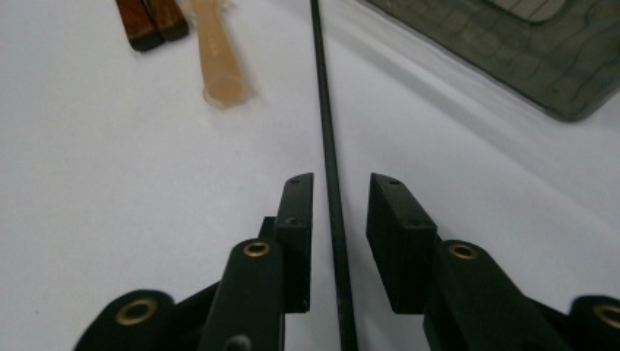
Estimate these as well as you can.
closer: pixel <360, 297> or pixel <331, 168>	Pixel <360, 297>.
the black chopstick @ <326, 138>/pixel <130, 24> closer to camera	The black chopstick @ <326, 138>.
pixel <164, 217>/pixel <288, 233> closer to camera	Pixel <288, 233>.
